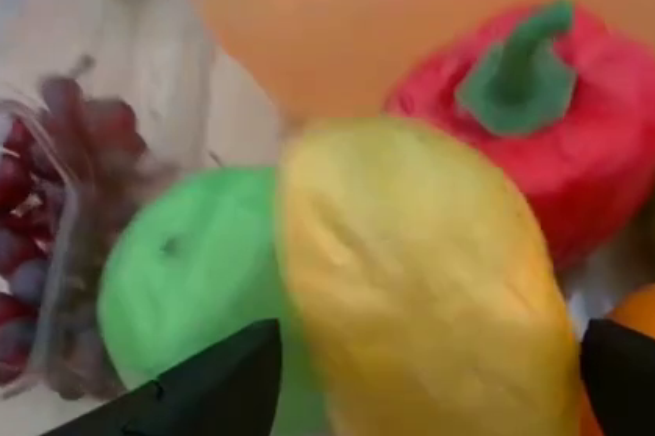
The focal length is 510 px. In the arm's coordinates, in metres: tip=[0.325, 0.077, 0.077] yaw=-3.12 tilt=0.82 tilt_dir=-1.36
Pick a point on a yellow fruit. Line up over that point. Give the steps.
Yellow fruit: at (424, 311)
Spot straight below the gripper: (430, 337)
Error right in the picture ≈ 0.001 m
Error up in the picture ≈ -0.001 m
Picture right, in the arm's axes = (cos(yaw), sin(yaw)) = (cos(-3.12), sin(-3.12)) = (-1.000, -0.022)
Picture up, in the arm's axes = (-sin(yaw), cos(yaw)) = (0.022, -1.000)
Move = error right × picture right + error up × picture up = 0.001 × (-1.000, -0.022) + (-0.001) × (0.022, -1.000) = (-0.001, 0.001) m
Target = tip + move = (0.325, 0.077) + (-0.001, 0.001) = (0.324, 0.078) m
Length of the move = √((-0.001)² + 0.001²) = 0.001 m
Lined up already (within 0.02 m)? 0.001 < 0.02, so yes
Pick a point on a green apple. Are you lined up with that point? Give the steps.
Green apple: at (191, 294)
Spot straight below the gripper: (430, 337)
Error right in the picture ≈ -0.052 m
Error up in the picture ≈ 0.009 m
Picture right, in the arm's axes = (cos(yaw), sin(yaw)) = (cos(-3.12), sin(-3.12)) = (-1.000, -0.022)
Picture up, in the arm's axes = (-sin(yaw), cos(yaw)) = (0.022, -1.000)
Move = error right × picture right + error up × picture up = -0.052 × (-1.000, -0.022) + 0.009 × (0.022, -1.000) = (0.052, -0.008) m
Target = tip + move = (0.325, 0.077) + (0.052, -0.008) = (0.377, 0.069) m
Length of the move = √(0.052² + (-0.008)²) = 0.053 m
Lined up (within 0.02 m)? 0.053 ≥ 0.02, so no
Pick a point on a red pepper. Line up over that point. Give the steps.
Red pepper: at (551, 100)
Spot straight below the gripper: (430, 337)
Error right in the picture ≈ 0.033 m
Error up in the picture ≈ 0.064 m
Picture right, in the arm's axes = (cos(yaw), sin(yaw)) = (cos(-3.12), sin(-3.12)) = (-1.000, -0.022)
Picture up, in the arm's axes = (-sin(yaw), cos(yaw)) = (0.022, -1.000)
Move = error right × picture right + error up × picture up = 0.033 × (-1.000, -0.022) + 0.064 × (0.022, -1.000) = (-0.032, -0.065) m
Target = tip + move = (0.325, 0.077) + (-0.032, -0.065) = (0.293, 0.012) m
Length of the move = √((-0.032)² + (-0.065)²) = 0.072 m
Lined up already (within 0.02 m)? 0.072 ≥ 0.02, so no
